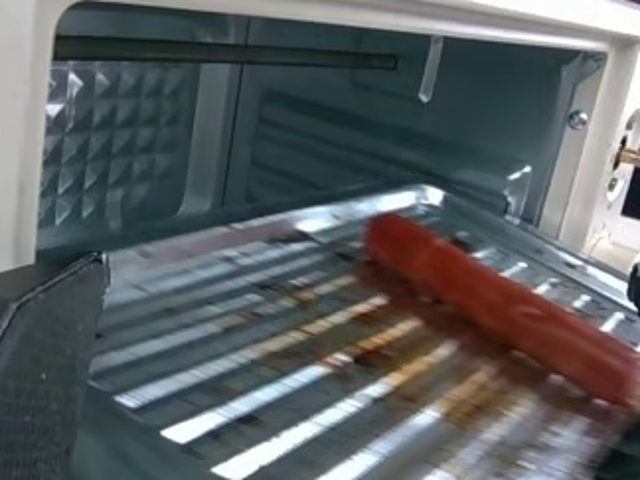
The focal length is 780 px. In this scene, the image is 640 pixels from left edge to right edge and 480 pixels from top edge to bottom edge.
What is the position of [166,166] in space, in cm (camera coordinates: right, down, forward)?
(-8.0, -3.8, 40.9)

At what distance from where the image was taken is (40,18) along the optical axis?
0.344 feet

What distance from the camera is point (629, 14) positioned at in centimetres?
30.5

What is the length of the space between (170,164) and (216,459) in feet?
0.87

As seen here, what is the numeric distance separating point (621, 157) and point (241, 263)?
0.20 metres

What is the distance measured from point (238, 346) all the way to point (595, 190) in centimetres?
21.1

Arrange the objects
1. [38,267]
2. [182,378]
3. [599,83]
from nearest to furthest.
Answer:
[38,267] < [182,378] < [599,83]

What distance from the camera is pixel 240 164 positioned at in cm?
44.2

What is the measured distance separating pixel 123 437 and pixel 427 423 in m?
0.08

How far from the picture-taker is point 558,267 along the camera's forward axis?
1.041ft

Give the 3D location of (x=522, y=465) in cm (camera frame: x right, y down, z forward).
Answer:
(5.1, 5.7, 19.7)

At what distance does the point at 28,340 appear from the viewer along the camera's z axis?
7.6cm

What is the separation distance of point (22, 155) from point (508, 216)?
11.16 inches

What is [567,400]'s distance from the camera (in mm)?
232

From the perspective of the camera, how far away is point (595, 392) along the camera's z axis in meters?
0.23

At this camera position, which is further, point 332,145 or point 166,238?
point 332,145

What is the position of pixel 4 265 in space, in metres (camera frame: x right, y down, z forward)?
(-0.044, 0.004, 0.109)

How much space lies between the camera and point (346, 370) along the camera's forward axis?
0.22m

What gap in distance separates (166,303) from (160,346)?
2.4cm

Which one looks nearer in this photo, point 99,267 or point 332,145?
point 99,267

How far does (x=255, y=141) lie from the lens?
1.430ft

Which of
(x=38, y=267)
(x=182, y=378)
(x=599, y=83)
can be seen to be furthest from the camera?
(x=599, y=83)

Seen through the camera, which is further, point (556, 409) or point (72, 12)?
point (556, 409)
